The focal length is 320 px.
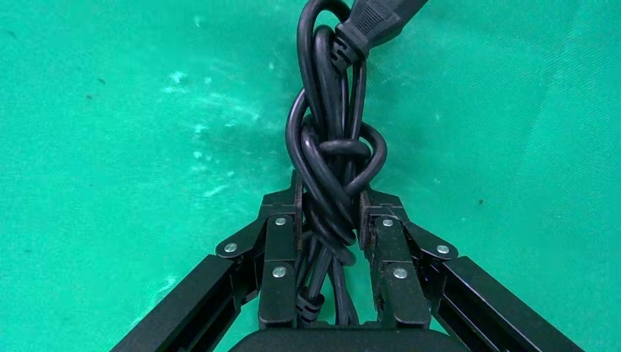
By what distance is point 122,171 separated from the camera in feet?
0.590

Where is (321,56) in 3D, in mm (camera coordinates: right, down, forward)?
(4, -49, 127)

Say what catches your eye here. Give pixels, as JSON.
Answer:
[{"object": "power cord", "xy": [333, 146]}]

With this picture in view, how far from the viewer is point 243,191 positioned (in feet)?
0.608

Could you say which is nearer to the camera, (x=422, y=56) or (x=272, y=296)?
(x=272, y=296)

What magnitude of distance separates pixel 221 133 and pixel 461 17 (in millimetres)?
143

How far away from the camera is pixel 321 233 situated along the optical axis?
0.481 ft

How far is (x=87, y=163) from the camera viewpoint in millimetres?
178

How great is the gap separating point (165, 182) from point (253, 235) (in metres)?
0.092

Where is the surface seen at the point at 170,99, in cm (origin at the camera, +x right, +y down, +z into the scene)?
(-7.5, -4.3, 17.1)

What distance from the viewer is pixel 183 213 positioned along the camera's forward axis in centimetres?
18.8

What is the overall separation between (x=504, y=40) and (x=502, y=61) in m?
0.011

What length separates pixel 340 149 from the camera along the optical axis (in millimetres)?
137

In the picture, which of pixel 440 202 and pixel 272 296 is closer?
pixel 272 296

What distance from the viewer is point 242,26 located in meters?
0.163

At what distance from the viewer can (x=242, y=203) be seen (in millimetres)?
187

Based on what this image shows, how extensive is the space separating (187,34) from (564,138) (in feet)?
0.717
